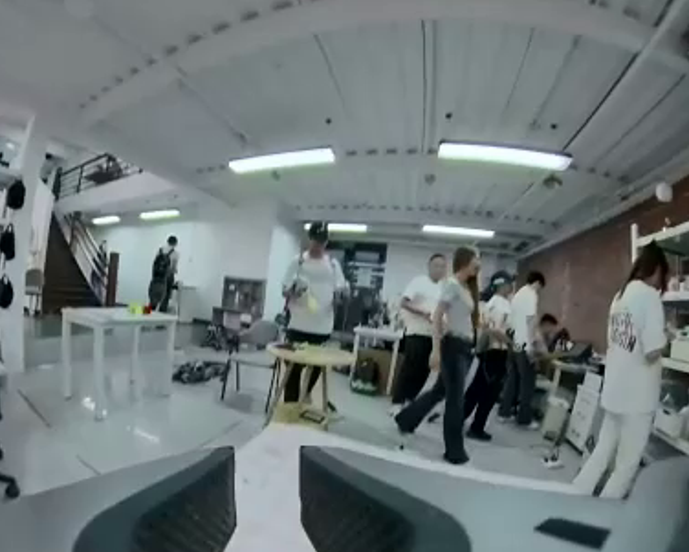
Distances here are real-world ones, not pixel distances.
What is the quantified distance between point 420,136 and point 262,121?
1779 mm

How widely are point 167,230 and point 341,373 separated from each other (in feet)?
13.736

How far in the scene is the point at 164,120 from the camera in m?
2.668

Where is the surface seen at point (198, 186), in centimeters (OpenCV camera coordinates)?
(-230.0, -155.2, 407.9)

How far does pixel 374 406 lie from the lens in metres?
2.909

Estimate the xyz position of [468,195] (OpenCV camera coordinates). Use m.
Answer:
(2.036, -1.322, 4.569)

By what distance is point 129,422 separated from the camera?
150.8 centimetres

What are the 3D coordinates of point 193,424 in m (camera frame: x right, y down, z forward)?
(-1.164, 1.186, 1.779)

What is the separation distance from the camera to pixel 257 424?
6.708 feet

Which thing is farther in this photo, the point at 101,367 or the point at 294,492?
the point at 101,367

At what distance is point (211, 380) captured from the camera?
9.334 feet

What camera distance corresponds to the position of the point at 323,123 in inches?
118.92

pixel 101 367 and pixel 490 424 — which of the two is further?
pixel 490 424

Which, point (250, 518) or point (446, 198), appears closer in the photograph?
point (250, 518)

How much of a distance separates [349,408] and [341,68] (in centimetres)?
317.5

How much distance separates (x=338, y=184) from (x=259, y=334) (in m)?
2.973

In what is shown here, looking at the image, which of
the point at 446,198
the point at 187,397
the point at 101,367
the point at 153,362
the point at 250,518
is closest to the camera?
the point at 250,518

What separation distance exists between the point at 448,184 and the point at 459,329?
2.889m

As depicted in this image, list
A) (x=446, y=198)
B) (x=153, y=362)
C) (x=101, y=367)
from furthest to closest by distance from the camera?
1. (x=446, y=198)
2. (x=153, y=362)
3. (x=101, y=367)

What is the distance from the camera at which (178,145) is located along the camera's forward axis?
10.755 ft

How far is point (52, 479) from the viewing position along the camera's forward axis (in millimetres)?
677

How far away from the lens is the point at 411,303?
9.261ft

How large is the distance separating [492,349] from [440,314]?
0.683 m
